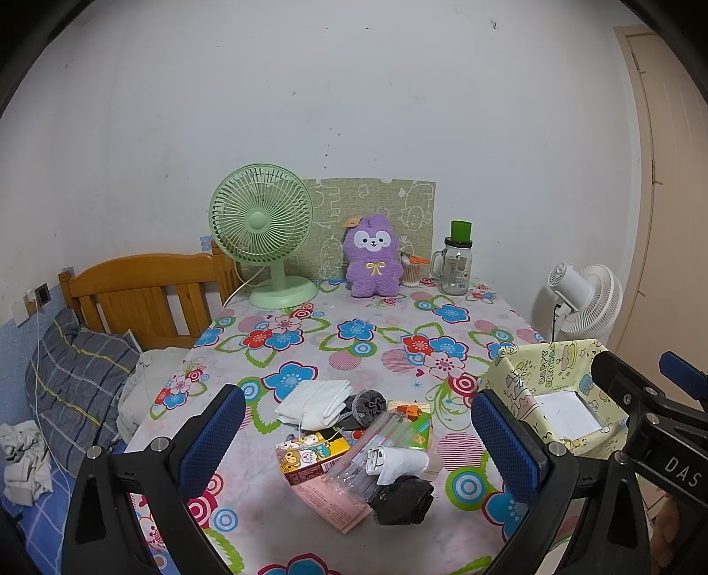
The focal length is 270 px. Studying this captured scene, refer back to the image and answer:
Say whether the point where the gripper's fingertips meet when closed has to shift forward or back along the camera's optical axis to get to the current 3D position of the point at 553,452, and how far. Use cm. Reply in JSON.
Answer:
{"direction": "back", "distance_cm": 7.1}

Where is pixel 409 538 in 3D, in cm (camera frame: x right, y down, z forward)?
(4.7, 20.9, 17.9)

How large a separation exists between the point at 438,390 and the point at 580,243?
2.994 ft

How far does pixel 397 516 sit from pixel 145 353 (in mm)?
747

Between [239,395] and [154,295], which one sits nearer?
[239,395]

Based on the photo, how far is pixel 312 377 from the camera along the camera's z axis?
39.4cm

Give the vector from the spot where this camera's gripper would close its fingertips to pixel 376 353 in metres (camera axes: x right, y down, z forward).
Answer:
(0.033, 0.038, 0.319)

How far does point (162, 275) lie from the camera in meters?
0.696

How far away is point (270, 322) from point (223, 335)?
0.103 metres

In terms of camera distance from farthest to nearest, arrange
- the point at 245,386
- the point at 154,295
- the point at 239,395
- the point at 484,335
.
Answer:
the point at 154,295 > the point at 484,335 > the point at 245,386 > the point at 239,395

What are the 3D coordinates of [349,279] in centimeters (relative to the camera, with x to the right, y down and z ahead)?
(-1.8, -7.3, 66.1)

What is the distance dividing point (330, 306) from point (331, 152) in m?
0.406

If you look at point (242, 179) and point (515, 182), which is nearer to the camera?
point (242, 179)

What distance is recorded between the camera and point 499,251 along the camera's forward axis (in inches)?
30.15

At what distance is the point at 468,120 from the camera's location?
59.0 centimetres

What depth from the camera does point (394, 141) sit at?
2.039ft

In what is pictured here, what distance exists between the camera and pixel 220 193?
45.2cm

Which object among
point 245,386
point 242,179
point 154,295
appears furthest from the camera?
point 154,295

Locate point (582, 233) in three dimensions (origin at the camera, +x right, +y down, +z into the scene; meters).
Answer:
(0.859, -0.287, 0.740)

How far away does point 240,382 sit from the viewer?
1.232ft

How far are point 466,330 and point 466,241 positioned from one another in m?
0.234

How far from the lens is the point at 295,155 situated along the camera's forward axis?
0.623m

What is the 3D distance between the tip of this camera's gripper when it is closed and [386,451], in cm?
11.7

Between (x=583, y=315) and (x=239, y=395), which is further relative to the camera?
(x=583, y=315)

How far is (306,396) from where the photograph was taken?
12.20 inches

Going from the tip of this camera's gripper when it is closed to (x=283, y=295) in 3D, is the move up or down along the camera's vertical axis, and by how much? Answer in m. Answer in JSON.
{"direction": "up", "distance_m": 0.067}

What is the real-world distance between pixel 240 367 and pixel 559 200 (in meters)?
1.044
